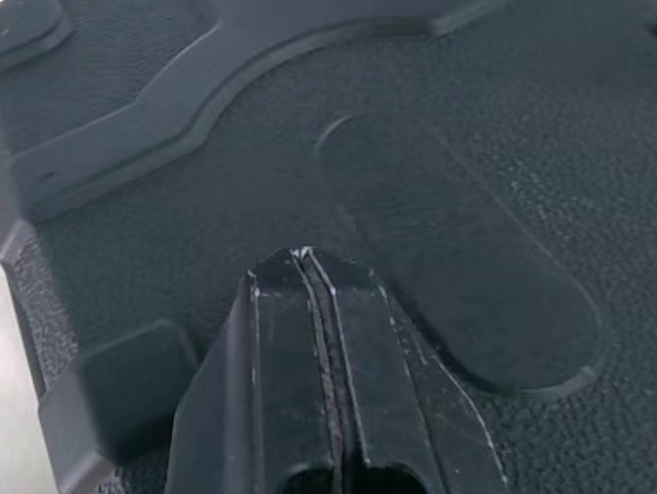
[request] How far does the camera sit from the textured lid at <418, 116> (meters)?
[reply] Approximately 0.119 m.
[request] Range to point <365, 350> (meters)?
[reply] Approximately 0.071 m.
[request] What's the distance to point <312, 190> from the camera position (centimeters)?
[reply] Approximately 11.0 cm.
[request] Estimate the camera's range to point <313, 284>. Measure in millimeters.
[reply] Approximately 87 mm.
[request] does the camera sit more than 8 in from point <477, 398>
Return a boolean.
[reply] False
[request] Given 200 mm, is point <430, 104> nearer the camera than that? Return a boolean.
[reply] True
